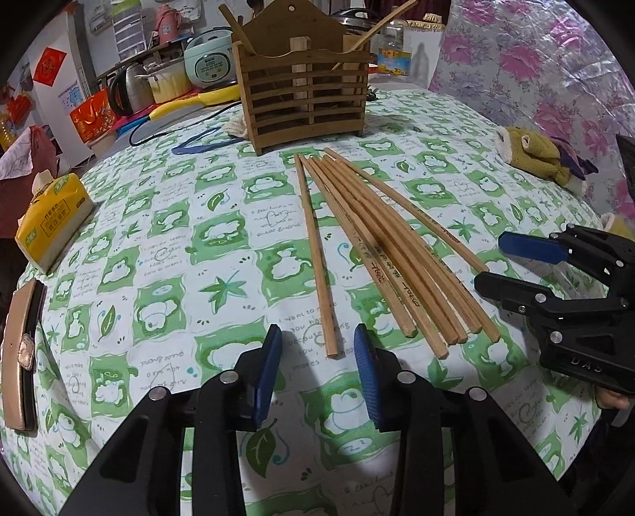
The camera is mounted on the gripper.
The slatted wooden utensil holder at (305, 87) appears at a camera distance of 207 mm.
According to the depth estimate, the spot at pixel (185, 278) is 148 mm from the camera.
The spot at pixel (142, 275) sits 149 mm from the camera.
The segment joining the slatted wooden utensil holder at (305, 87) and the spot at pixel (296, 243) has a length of 181 mm.
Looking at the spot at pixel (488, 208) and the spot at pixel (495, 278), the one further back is the spot at pixel (488, 208).
